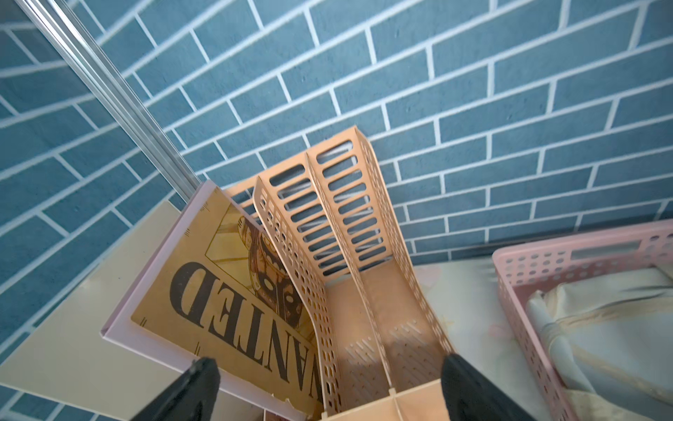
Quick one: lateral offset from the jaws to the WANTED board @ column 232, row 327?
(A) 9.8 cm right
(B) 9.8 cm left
(B) 9.8 cm left
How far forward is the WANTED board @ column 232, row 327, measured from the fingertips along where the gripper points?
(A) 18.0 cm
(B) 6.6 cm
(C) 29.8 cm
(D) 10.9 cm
(D) 10.9 cm
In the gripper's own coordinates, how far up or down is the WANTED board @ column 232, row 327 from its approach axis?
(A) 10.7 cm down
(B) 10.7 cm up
(A) 10.7 cm down
